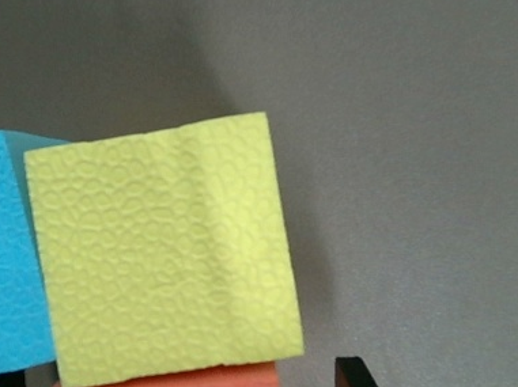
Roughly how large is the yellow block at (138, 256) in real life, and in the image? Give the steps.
True span: about 5.9 cm
Edge pixels: (43, 272), (285, 233)
Apparent span = sqrt((285 - 43)^2 + (272 - 233)^2) = 245 px
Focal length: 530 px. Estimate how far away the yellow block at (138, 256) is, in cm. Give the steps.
Depth = focal length * true span / apparent span = 530 * 5.9 / 245 = 12.8 cm
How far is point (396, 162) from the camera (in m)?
0.184
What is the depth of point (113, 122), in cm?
18.9
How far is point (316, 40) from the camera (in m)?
0.185
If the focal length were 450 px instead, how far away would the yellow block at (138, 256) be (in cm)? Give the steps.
Depth = focal length * true span / apparent span = 450 * 5.9 / 245 = 10.8 cm
